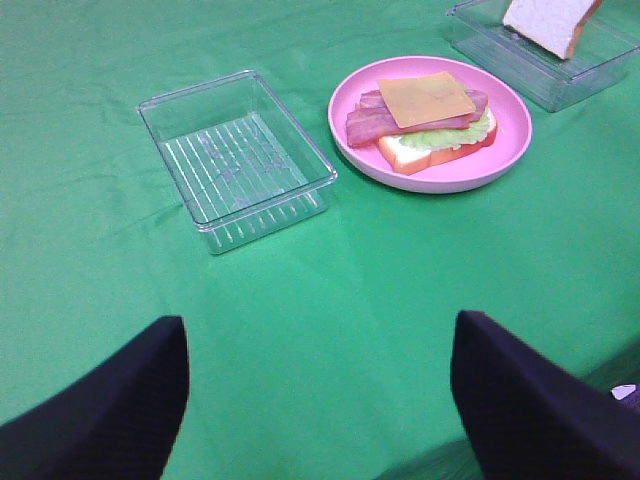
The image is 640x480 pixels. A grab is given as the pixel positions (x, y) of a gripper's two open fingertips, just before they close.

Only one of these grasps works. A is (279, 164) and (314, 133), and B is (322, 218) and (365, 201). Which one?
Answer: A

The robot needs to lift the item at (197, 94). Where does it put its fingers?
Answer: [[268, 144], [312, 134]]

